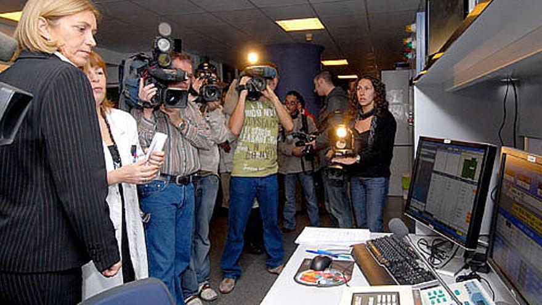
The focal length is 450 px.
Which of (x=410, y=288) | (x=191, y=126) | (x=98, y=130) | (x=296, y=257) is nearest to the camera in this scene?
(x=410, y=288)

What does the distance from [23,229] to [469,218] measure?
126 centimetres

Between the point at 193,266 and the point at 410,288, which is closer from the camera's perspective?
the point at 410,288

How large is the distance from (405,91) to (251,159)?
408 cm

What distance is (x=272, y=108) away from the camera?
3.09 metres

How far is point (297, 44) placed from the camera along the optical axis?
6598mm

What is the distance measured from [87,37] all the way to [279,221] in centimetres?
379

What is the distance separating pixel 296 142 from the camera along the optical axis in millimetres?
3908

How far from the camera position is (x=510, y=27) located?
2.85 feet

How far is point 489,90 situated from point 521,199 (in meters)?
1.06

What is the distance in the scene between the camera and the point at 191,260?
268 centimetres

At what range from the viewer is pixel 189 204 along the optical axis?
7.76 ft

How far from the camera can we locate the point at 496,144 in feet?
6.30

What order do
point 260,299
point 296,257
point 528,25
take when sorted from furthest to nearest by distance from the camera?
1. point 260,299
2. point 296,257
3. point 528,25

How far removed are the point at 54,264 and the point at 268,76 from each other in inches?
77.3

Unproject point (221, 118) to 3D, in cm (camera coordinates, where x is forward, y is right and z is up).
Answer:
(290, -32, 22)

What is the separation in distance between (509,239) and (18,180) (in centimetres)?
129

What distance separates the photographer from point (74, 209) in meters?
1.25

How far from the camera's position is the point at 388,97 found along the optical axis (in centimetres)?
644

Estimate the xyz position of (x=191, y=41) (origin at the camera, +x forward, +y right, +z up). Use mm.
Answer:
(6387, -1143, 1589)

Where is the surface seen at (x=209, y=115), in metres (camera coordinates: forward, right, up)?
(2.95, -0.41, 0.24)

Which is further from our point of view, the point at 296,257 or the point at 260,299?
the point at 260,299
